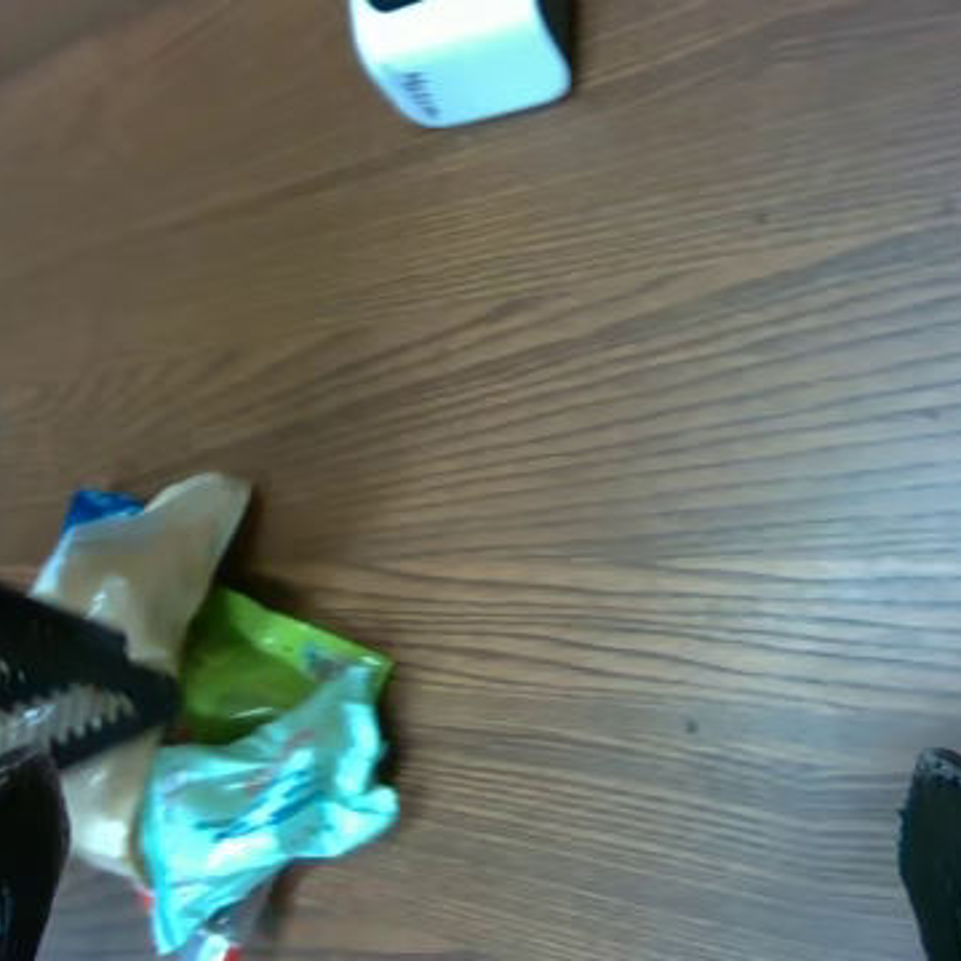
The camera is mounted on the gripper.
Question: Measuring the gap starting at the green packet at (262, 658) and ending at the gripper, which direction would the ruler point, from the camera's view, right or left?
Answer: Right.

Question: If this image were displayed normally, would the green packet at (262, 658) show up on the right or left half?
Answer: Left.

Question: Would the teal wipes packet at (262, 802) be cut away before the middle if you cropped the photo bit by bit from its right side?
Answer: No.

